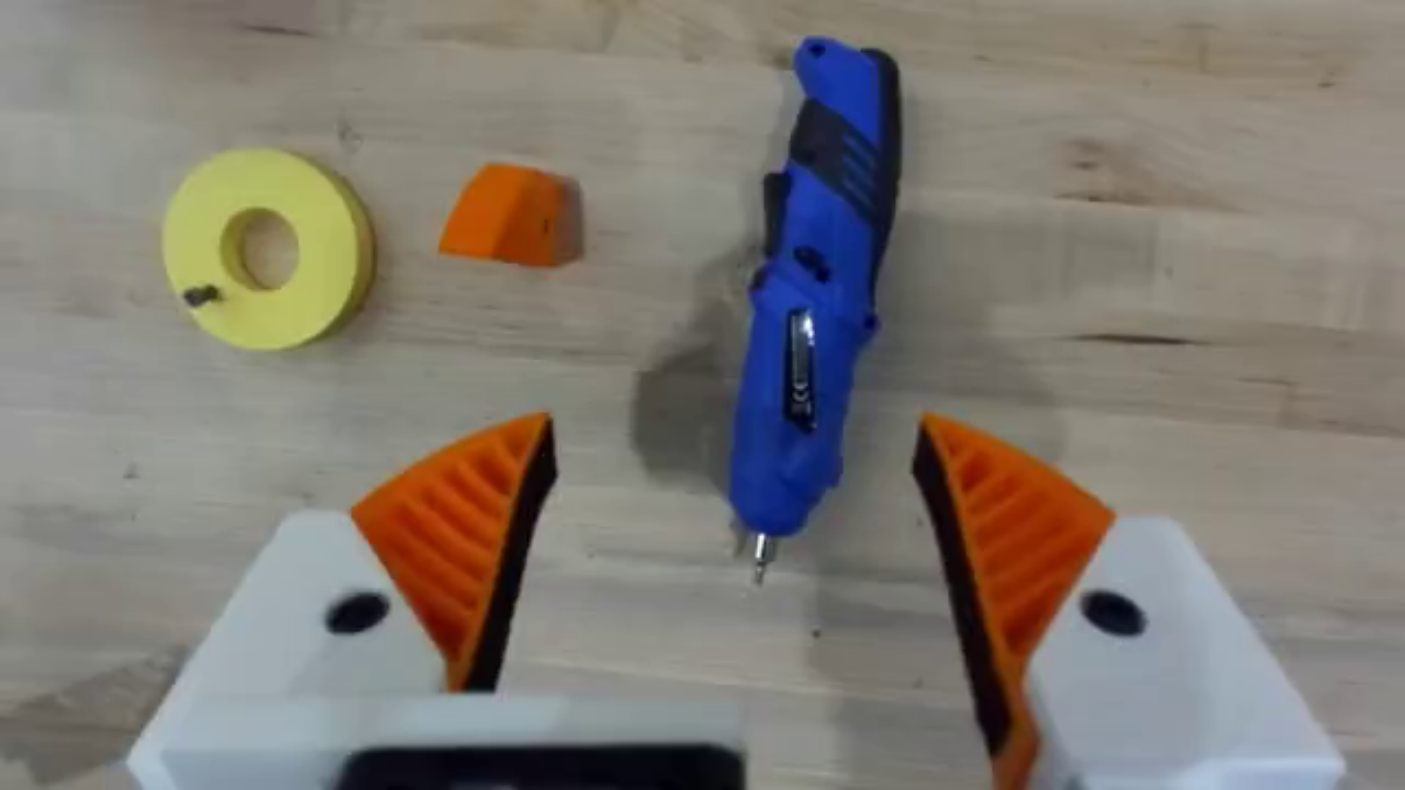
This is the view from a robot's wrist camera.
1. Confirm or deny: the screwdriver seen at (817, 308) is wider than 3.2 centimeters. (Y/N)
Y
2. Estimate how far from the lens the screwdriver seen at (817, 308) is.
~32.5 centimeters
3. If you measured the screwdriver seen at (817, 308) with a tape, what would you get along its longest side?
~22.0 centimeters
